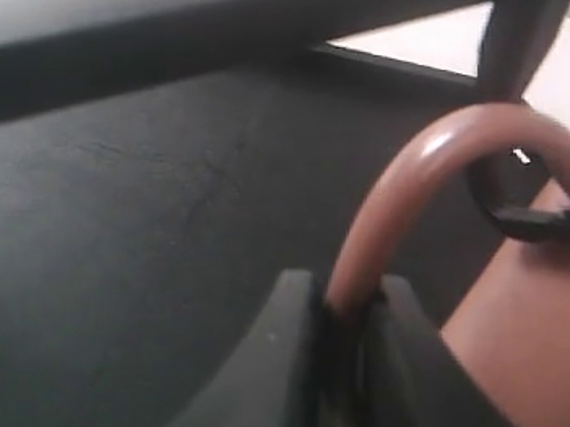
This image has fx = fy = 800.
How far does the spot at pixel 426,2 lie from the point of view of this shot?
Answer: 0.099 metres
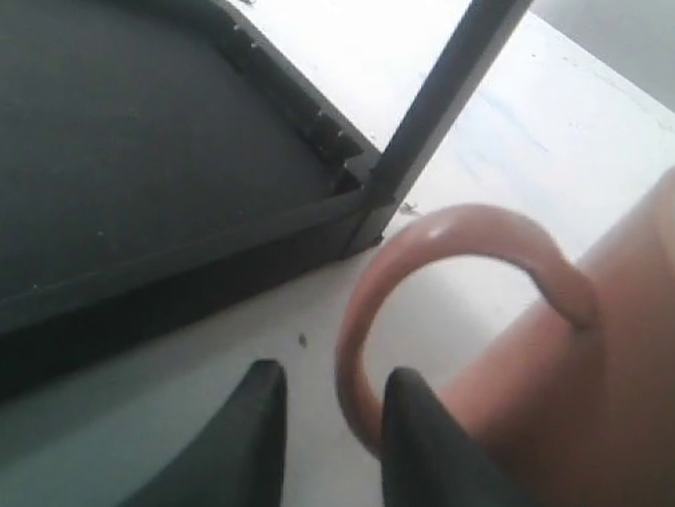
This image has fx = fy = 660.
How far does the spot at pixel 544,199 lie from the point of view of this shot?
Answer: 0.280 metres
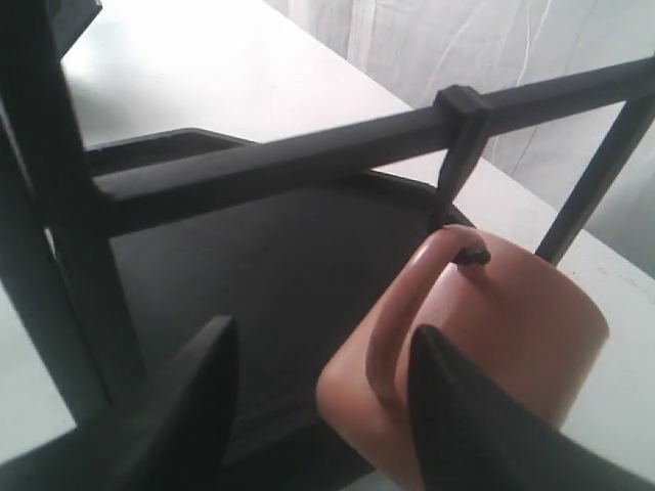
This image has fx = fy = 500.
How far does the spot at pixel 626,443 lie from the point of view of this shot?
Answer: 0.421 metres
